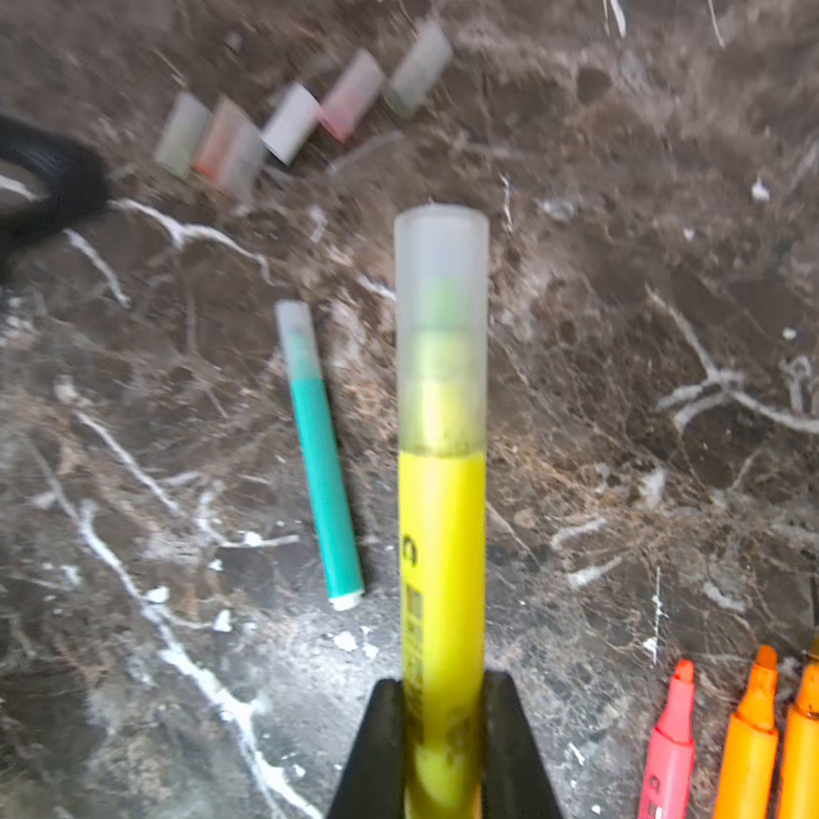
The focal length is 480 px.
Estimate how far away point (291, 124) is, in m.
0.238
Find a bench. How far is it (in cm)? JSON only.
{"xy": [802, 373], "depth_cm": 19.0}
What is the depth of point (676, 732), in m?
0.179
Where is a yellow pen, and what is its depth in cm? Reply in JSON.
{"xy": [440, 539], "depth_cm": 7.8}
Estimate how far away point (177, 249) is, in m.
0.260
